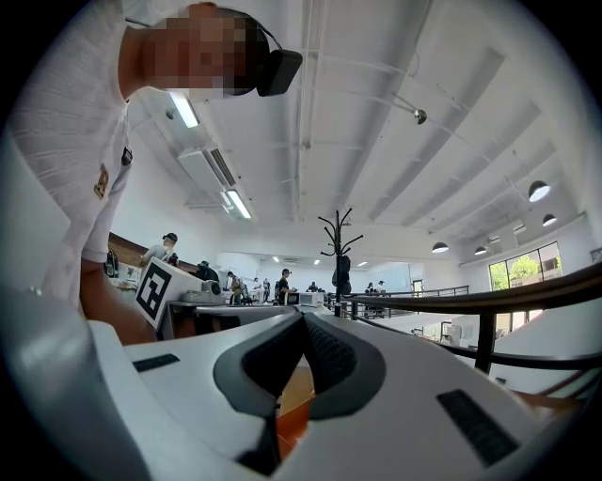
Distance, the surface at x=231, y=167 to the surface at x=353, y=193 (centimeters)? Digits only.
348.3

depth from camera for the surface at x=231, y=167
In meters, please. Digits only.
3.054

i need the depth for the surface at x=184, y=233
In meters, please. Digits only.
3.529

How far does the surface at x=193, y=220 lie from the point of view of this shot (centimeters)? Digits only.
387.4

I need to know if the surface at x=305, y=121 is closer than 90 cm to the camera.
no

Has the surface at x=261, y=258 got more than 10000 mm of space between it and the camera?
no

